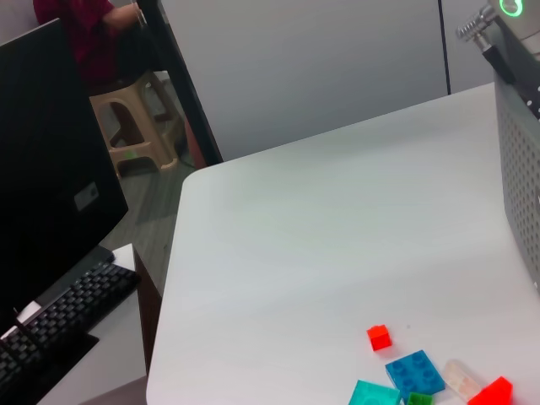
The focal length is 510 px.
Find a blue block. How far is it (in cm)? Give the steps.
Position in the image: (413, 375)
Edge pixels: (395, 385), (435, 369)
Span in pixels = √((435 − 395)² + (385 − 369)²) = 43 px
Actual span ≈ 3.1 cm
Distance = focal length × actual span ÷ span in pixels = 510 × 3.1 ÷ 43 = 36.8 cm
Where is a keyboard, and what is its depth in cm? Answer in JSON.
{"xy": [89, 299], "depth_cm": 86.5}
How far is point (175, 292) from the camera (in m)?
0.542
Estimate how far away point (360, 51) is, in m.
0.792
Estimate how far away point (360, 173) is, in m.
0.624
